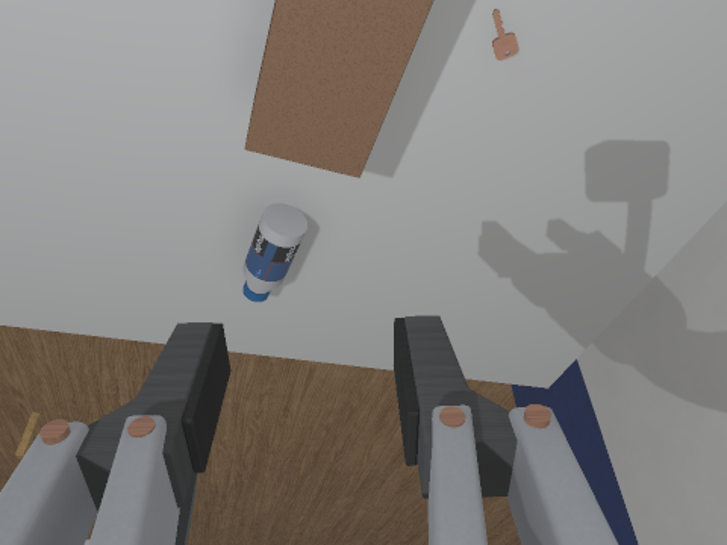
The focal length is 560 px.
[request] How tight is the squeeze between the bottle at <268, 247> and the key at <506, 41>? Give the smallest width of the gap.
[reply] ~23.2 centimeters
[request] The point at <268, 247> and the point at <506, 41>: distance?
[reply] ~28.2 centimeters
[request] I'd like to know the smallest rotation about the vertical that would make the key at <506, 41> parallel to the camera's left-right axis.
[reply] ~66 deg
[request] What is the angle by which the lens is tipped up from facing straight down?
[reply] ~48 deg
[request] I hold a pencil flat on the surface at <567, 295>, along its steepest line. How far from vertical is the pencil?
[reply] ~90 deg
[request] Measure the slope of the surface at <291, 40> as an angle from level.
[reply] ~0 deg
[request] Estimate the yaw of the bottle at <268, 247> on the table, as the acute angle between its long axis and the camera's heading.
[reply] ~24 deg
